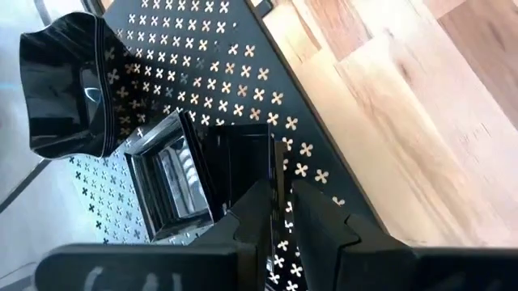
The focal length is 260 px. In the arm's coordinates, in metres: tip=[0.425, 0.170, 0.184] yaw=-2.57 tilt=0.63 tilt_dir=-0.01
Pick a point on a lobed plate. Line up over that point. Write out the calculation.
Lobed plate: at (70, 85)
Going straight down, the gripper lands at: (362, 163)
Error right in the picture ≈ -0.183 m
Error up in the picture ≈ 0.067 m
Picture right, in the arm's axes = (cos(yaw), sin(yaw)) = (cos(-2.57), sin(-2.57)) = (-0.841, -0.541)
Picture up, in the arm's axes = (-sin(yaw), cos(yaw)) = (0.541, -0.841)
Move = error right * picture right + error up * picture up = -0.183 * (-0.841, -0.541) + 0.067 * (0.541, -0.841) = (0.190, 0.043) m
Target = tip + move = (0.425, 0.170) + (0.190, 0.043) = (0.615, 0.213) m
Distance to move = sqrt(0.190^2 + 0.043^2) = 0.195 m
Already lined up (within 0.02 m)? 0.195 >= 0.02, so no
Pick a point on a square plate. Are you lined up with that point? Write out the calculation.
Square plate: at (175, 182)
Going straight down, the gripper lands at: (362, 163)
Error right in the picture ≈ -0.088 m
Error up in the picture ≈ -0.004 m
Picture right, in the arm's axes = (cos(yaw), sin(yaw)) = (cos(-2.57), sin(-2.57)) = (-0.841, -0.541)
Picture up, in the arm's axes = (-sin(yaw), cos(yaw)) = (0.541, -0.841)
Move = error right * picture right + error up * picture up = -0.088 * (-0.841, -0.541) + (-0.004) * (0.541, -0.841) = (0.072, 0.051) m
Target = tip + move = (0.425, 0.170) + (0.072, 0.051) = (0.497, 0.221) m
Distance to move = sqrt(0.072^2 + 0.051^2) = 0.088 m
Lined up (within 0.02 m)? 0.088 >= 0.02, so no
